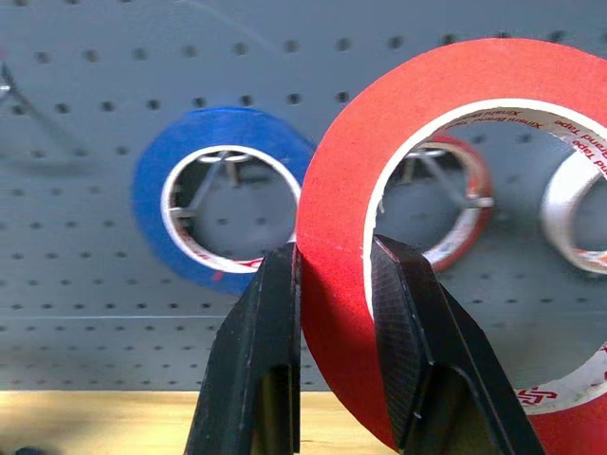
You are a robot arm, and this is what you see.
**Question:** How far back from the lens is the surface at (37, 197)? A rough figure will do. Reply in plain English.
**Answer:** The surface at (37, 197) lies at roughly 23 centimetres from the camera.

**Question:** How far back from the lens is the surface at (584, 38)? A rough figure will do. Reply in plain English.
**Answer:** The surface at (584, 38) lies at roughly 17 centimetres from the camera.

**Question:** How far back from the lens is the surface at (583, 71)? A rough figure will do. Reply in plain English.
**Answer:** The surface at (583, 71) lies at roughly 9 centimetres from the camera.

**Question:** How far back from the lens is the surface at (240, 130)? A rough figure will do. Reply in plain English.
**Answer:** The surface at (240, 130) lies at roughly 19 centimetres from the camera.

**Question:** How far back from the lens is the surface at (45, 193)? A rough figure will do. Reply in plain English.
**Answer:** The surface at (45, 193) lies at roughly 23 centimetres from the camera.

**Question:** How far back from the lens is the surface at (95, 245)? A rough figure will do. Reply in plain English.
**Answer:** The surface at (95, 245) lies at roughly 25 centimetres from the camera.

